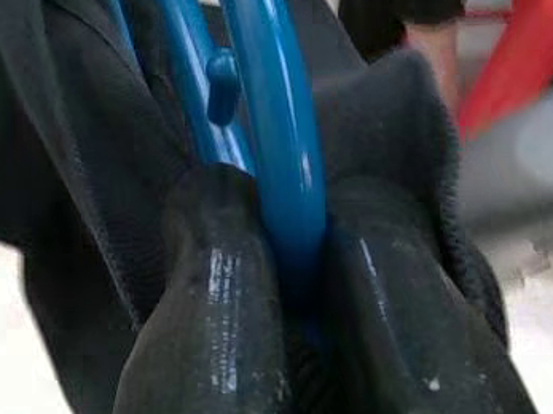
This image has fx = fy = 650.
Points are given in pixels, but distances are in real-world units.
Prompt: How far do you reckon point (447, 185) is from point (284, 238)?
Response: 1.2 inches.

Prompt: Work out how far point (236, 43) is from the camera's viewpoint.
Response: 3.3 inches.

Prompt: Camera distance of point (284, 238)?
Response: 3.1 inches.

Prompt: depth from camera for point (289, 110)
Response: 3.1 inches.

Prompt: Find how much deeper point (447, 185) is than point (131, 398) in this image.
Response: 1.3 inches.

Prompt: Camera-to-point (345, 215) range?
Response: 3.1 inches.

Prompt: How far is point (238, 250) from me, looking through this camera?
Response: 2.9 inches.

